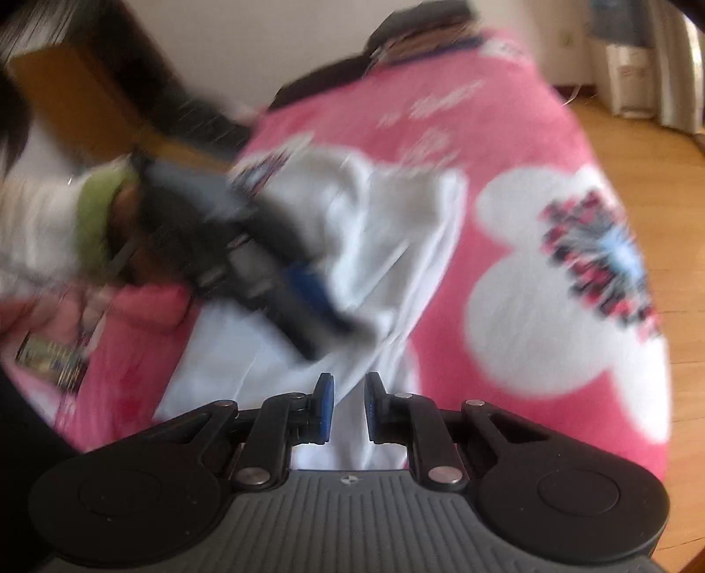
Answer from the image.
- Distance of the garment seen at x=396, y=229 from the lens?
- I'd say 26.8 centimeters.
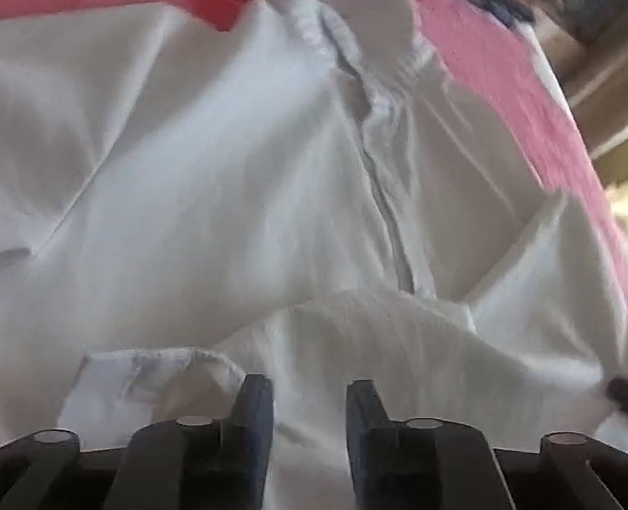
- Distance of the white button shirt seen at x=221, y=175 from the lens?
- I'd say 28.5 centimeters.
